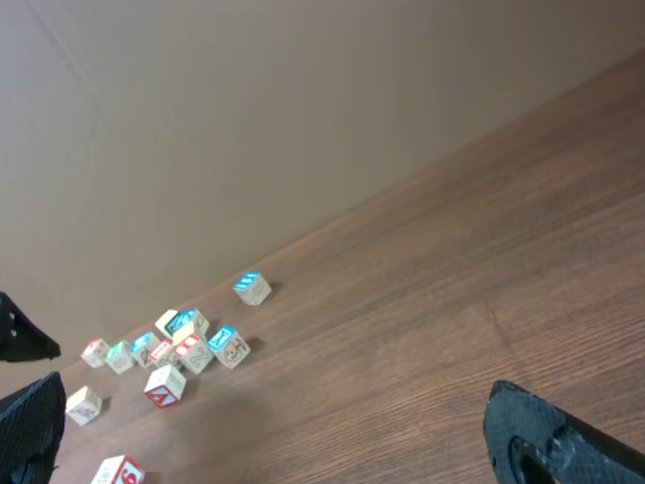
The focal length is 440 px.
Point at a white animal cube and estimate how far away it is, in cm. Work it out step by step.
Position in the image: (227, 343)
Edge pixels: (216, 333), (241, 359)
Size in pixels = sqrt((241 - 216)^2 + (359 - 333)^2) = 36 px
Physical size ≈ 3.9 cm
Distance from the camera = focal length * physical size / size in pixels = 440 * 3.9 / 36 = 47.7 cm
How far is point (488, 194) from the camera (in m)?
0.461
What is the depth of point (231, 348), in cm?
46.2
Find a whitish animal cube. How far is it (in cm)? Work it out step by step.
Position in the image: (164, 389)
Edge pixels: (151, 400), (179, 373)
Size in pixels = sqrt((179 - 151)^2 + (400 - 373)^2) = 39 px
Physical size ≈ 4.0 cm
Distance from the camera = focal length * physical size / size in pixels = 440 * 4.0 / 39 = 45.1 cm
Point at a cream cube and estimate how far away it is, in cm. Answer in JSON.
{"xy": [96, 351], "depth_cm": 66.6}
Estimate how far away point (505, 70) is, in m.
0.540
